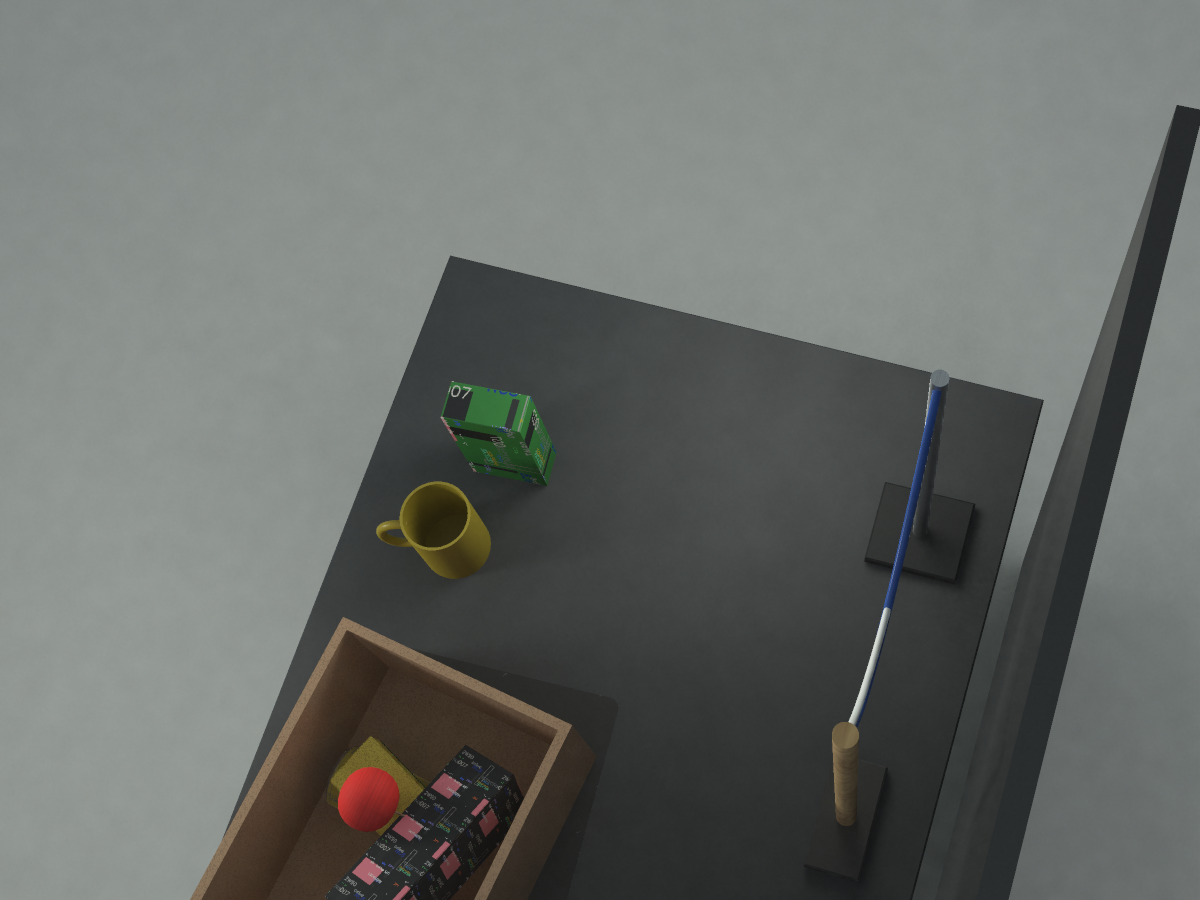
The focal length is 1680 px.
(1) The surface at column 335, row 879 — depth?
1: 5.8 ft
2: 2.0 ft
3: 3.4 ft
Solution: 1: 5.8 ft
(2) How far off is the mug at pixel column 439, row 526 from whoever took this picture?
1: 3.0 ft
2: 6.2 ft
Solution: 2: 6.2 ft
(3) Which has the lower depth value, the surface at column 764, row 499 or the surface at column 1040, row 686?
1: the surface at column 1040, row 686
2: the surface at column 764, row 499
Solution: 1: the surface at column 1040, row 686
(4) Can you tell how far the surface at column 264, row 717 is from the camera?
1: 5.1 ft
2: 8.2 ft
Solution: 2: 8.2 ft
